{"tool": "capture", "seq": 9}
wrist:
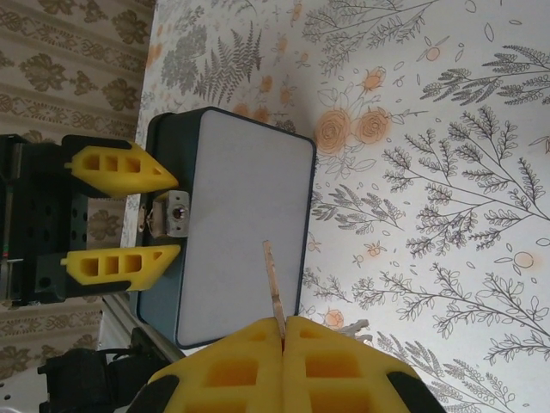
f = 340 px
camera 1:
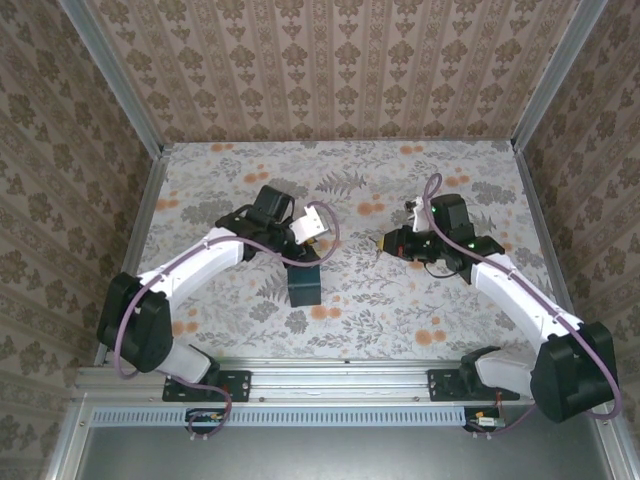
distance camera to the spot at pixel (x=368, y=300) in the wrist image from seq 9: 25.9cm
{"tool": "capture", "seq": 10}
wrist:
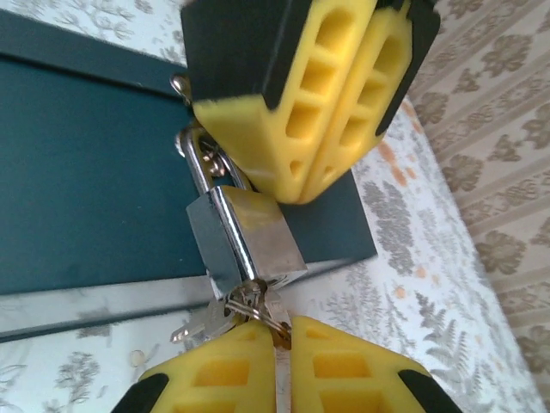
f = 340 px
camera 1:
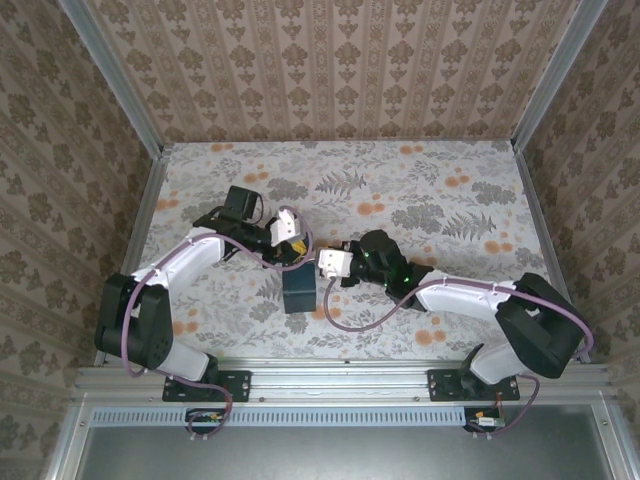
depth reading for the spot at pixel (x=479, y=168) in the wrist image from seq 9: 20.8cm
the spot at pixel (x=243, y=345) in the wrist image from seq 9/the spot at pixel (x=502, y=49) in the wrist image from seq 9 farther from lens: the spot at pixel (x=502, y=49) in the wrist image from seq 9
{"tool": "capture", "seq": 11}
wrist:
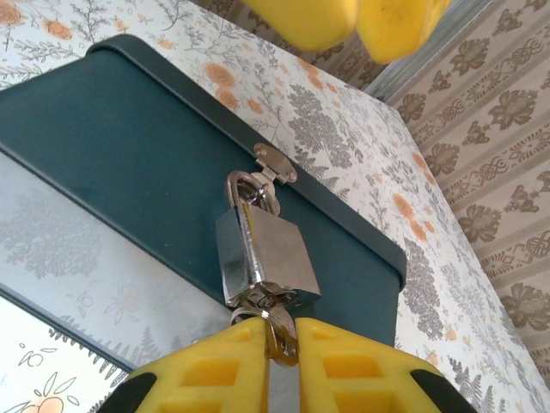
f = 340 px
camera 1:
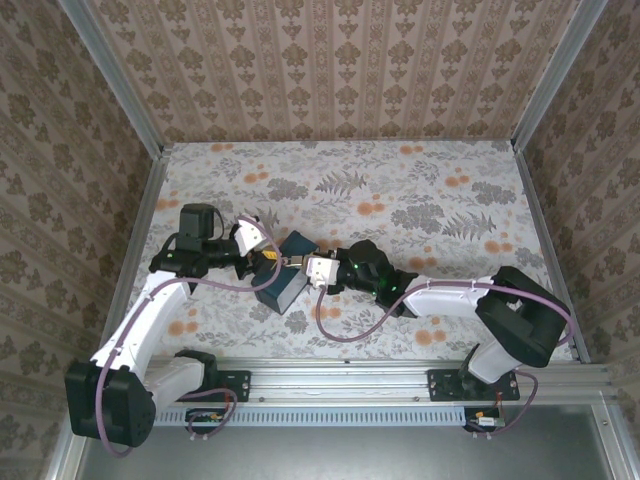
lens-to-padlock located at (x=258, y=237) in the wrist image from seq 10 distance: 8.9cm
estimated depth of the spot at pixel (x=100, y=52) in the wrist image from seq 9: 67.6cm
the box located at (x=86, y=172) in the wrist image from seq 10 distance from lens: 8.6cm
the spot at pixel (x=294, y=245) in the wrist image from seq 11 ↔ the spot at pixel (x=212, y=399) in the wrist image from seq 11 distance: 5.2cm
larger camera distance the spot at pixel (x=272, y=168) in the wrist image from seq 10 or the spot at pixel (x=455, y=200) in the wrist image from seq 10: the spot at pixel (x=455, y=200) in the wrist image from seq 10
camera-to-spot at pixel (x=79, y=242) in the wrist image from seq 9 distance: 23.9cm
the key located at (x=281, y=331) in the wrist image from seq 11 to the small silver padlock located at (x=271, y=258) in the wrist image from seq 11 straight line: 1.9cm
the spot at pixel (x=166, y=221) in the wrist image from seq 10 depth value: 9.4cm
